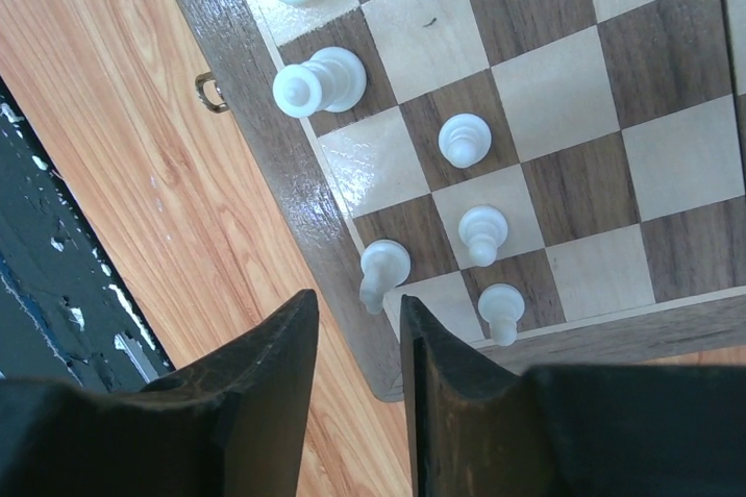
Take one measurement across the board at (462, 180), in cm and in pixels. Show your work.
True span ≈ 14.6 cm
Edge pixels: (277, 200), (741, 150)
Span in pixels = √((741 − 277)² + (200 − 150)²) = 467 px
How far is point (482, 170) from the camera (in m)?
0.144
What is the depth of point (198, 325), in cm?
23.1
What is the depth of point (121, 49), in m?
0.178
